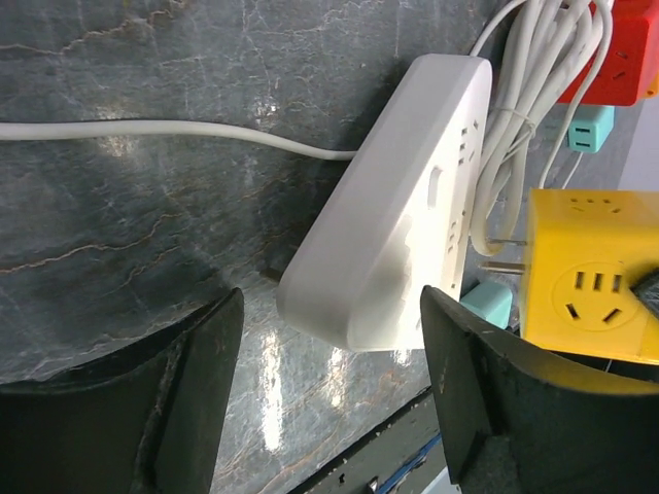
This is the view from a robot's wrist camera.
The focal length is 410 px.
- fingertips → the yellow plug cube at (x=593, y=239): 101 mm.
